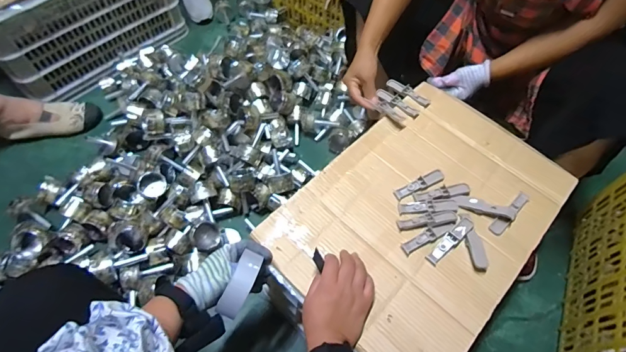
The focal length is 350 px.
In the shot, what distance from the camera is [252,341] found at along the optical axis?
75.9 cm

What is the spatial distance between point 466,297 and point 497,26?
23.45 inches

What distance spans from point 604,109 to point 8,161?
1.395 m

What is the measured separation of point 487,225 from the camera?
595 millimetres

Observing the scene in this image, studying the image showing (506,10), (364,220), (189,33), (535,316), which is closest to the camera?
(364,220)

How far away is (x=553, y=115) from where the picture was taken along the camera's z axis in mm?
722

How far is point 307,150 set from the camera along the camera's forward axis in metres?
1.019

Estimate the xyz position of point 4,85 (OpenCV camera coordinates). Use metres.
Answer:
(-0.938, -0.276, 1.078)

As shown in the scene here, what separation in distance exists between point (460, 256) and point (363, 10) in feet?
1.784

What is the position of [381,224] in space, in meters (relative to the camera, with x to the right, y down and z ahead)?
(0.114, 0.080, 0.592)

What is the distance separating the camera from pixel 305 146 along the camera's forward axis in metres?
1.021

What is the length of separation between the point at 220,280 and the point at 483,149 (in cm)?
53.4

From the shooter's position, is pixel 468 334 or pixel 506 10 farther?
pixel 506 10

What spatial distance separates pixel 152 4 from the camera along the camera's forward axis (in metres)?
1.074

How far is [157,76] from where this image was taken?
0.972m

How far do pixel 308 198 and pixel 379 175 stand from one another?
0.135m

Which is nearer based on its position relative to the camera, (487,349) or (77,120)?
(487,349)

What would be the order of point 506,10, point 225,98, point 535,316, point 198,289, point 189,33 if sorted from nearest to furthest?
point 198,289, point 506,10, point 535,316, point 225,98, point 189,33

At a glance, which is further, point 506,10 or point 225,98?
point 225,98

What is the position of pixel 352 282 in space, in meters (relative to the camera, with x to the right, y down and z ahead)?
(0.055, 0.150, 0.498)

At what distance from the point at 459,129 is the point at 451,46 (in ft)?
0.819

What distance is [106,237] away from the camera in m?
0.811

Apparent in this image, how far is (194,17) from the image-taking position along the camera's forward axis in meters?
1.237
